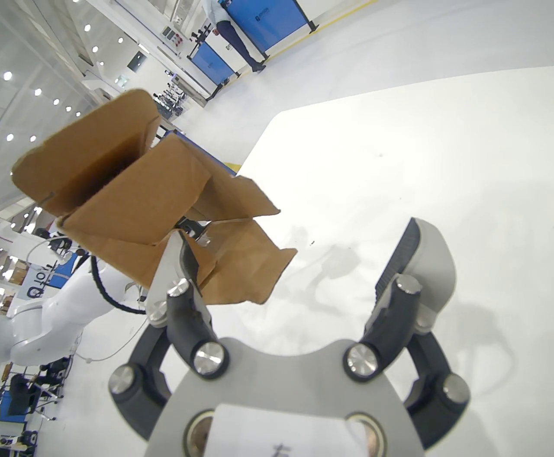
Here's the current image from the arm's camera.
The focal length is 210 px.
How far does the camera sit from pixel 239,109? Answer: 352.6 cm from the camera.
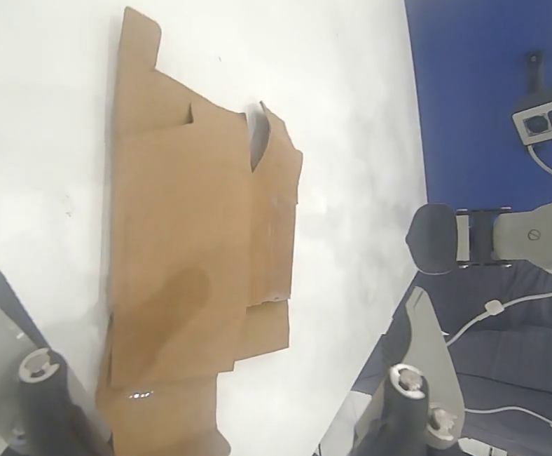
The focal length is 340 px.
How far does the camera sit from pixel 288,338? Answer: 25.4 cm from the camera.
